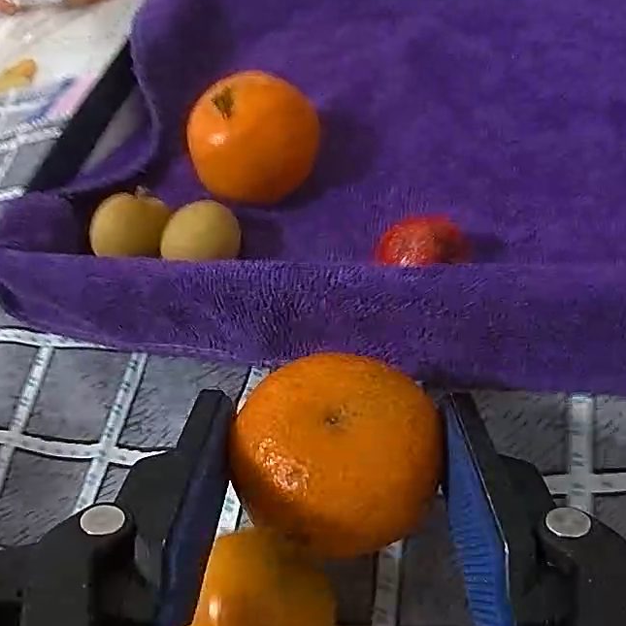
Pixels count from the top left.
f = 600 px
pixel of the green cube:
Can't see any green cube.
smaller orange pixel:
column 262, row 610
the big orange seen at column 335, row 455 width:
4.0 cm.
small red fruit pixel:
column 419, row 241
